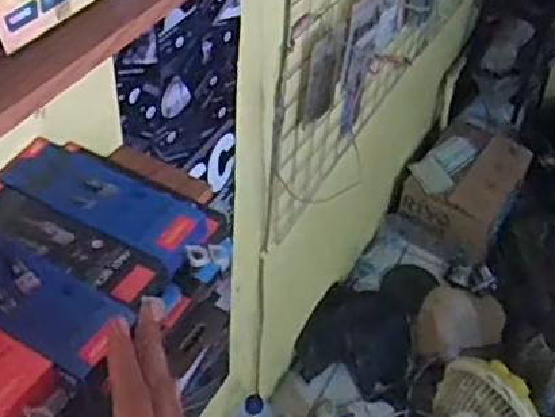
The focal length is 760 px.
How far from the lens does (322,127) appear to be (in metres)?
1.29

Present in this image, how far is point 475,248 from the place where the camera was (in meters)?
2.11

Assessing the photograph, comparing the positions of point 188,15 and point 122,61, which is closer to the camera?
point 122,61

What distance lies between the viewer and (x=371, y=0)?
118.8cm

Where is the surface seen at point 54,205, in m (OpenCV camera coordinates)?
(-0.159, -0.003, 0.557)

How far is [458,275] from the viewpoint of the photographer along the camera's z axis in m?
2.11

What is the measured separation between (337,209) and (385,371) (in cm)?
46.0

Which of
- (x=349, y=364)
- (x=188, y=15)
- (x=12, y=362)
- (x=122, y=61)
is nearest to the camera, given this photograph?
(x=12, y=362)

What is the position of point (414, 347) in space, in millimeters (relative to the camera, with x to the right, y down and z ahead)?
(347, 349, 1933)

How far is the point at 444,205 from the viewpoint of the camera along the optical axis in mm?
2123

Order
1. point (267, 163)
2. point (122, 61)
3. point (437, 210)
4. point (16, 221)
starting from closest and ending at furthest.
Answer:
point (16, 221), point (122, 61), point (267, 163), point (437, 210)

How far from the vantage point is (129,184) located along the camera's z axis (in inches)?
22.92

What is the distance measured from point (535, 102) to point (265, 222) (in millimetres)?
1777

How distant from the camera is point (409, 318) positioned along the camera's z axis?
78.42 inches

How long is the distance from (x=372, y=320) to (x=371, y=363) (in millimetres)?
128

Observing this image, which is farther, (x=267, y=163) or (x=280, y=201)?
(x=280, y=201)

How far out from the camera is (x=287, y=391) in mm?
1787

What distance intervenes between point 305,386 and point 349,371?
120mm

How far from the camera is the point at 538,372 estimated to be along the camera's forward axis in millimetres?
1724

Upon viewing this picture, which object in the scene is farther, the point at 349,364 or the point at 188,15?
the point at 349,364

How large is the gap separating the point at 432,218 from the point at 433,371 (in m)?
0.46

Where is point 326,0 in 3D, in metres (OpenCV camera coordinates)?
(0.070, -0.293, 1.064)

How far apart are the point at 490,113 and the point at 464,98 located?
10.5 cm
